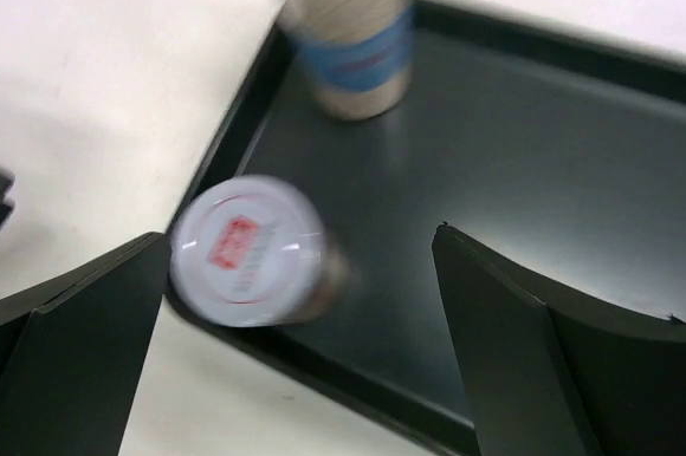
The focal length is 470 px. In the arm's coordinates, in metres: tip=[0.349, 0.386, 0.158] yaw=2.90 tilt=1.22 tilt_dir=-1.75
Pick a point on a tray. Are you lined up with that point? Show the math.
Tray: at (543, 141)
Where the gripper would land if lowered vertically: (318, 258)
Error right in the image ≈ 0.119 m
Error up in the image ≈ 0.081 m
Image right, in the arm's axes = (cos(yaw), sin(yaw)) = (cos(2.90), sin(2.90)) = (-0.971, 0.239)
Image up, in the arm's axes = (-sin(yaw), cos(yaw)) = (-0.239, -0.971)
Move = error right × image right + error up × image up = 0.119 × (-0.971, 0.239) + 0.081 × (-0.239, -0.971) = (-0.135, -0.050) m
New position = tip + move = (0.349, 0.386) + (-0.135, -0.050) = (0.214, 0.336) m
Distance to move = √((-0.135)² + (-0.050)²) = 0.144 m
Lined up (within 0.02 m)? 0.144 ≥ 0.02, so no
